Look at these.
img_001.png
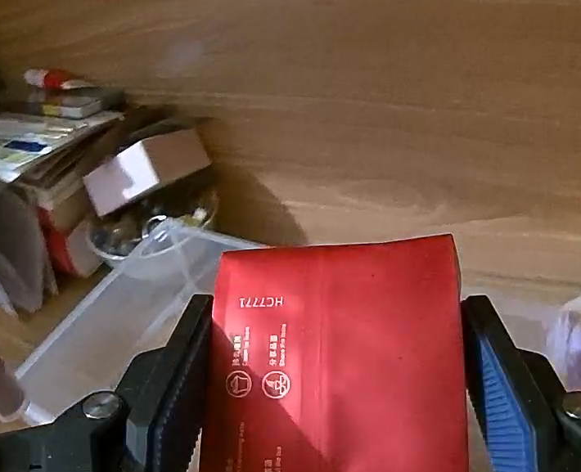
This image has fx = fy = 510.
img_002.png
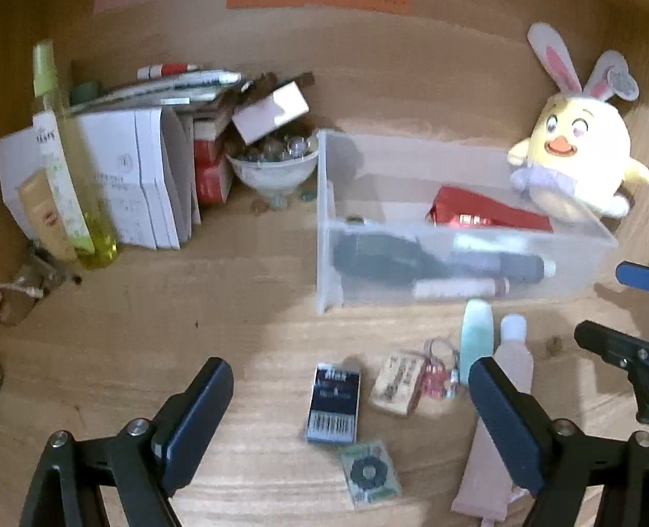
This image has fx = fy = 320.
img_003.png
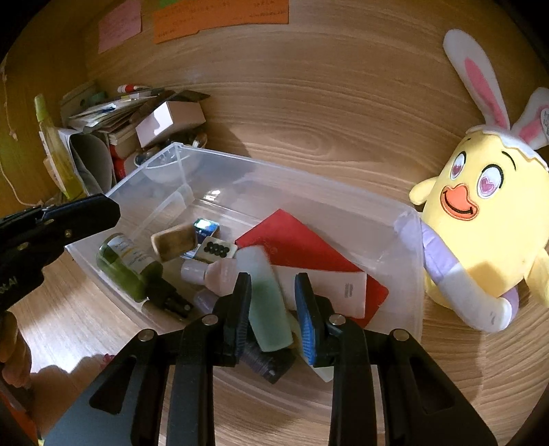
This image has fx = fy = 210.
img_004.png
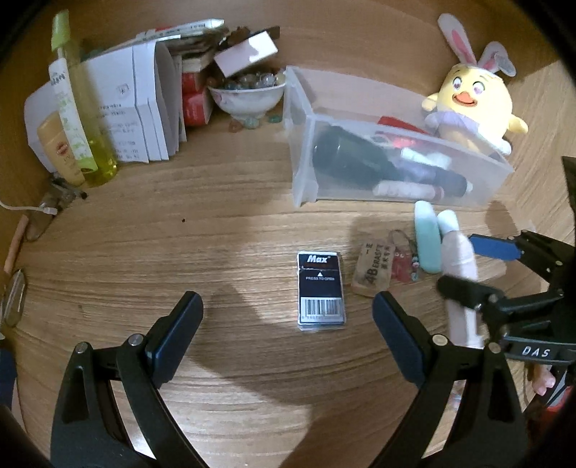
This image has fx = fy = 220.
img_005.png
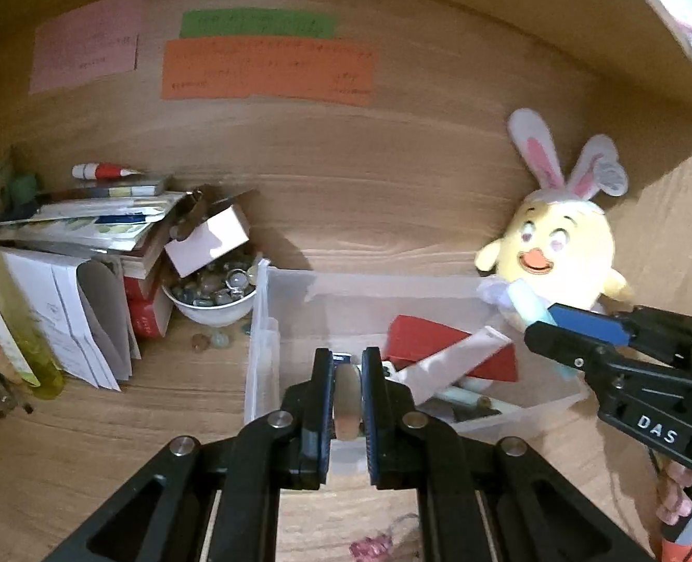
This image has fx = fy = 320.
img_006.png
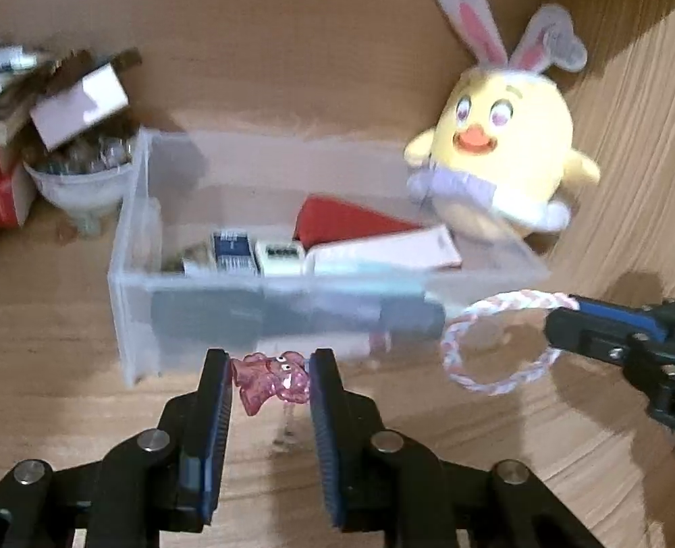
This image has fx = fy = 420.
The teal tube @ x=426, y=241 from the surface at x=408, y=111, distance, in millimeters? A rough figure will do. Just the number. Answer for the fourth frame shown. 220
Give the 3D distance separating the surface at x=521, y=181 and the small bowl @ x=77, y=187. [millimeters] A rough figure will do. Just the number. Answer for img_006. 360
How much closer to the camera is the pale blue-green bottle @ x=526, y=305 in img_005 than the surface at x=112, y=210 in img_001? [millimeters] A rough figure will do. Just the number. 206
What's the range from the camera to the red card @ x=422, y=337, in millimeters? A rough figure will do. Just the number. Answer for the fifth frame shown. 295
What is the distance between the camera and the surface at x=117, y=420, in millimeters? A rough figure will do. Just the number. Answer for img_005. 199
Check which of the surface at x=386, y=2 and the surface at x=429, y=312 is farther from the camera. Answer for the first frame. surface at x=386, y=2
